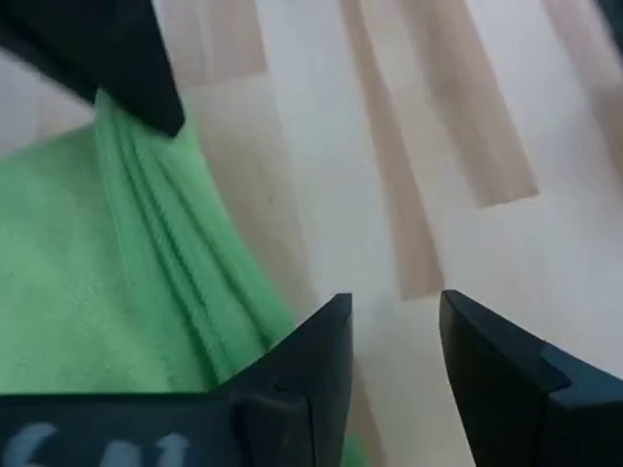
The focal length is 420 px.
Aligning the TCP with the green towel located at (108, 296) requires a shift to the left.
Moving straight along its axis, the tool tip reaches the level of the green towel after 23 mm.
